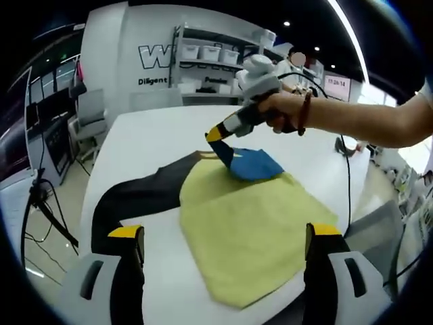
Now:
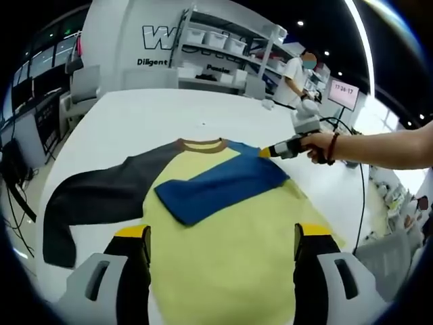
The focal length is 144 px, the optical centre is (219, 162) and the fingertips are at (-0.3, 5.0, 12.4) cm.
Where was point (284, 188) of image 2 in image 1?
[280, 179]
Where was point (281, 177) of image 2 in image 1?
[276, 170]
